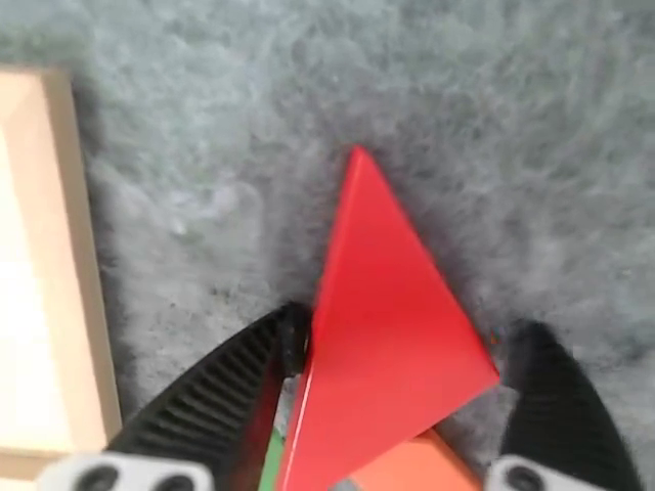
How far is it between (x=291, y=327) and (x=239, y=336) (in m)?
0.011

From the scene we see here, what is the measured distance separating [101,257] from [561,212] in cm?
10.3

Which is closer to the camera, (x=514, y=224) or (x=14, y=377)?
(x=514, y=224)

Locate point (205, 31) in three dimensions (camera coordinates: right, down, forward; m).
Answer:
(-0.025, -0.040, 0.086)

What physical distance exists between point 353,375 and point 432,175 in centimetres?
5.0

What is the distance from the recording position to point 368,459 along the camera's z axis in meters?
0.121

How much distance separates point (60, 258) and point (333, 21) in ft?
0.237

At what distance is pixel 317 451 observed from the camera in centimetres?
11.9

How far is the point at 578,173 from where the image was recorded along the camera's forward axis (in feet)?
0.308

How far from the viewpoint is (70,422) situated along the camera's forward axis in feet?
0.384

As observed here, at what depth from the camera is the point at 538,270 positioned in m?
0.105

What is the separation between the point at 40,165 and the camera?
0.288 ft

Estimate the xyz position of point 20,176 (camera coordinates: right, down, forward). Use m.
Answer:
(-0.061, -0.013, 0.089)

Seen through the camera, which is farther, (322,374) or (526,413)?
(322,374)

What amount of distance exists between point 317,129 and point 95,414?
0.089 meters

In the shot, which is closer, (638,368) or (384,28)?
(384,28)

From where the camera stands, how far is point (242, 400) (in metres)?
0.088

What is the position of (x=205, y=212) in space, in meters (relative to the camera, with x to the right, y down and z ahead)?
(-0.029, -0.007, 0.101)

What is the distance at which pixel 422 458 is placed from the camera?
12.2 cm

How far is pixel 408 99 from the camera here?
8.9cm

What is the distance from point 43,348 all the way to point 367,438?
8.6cm
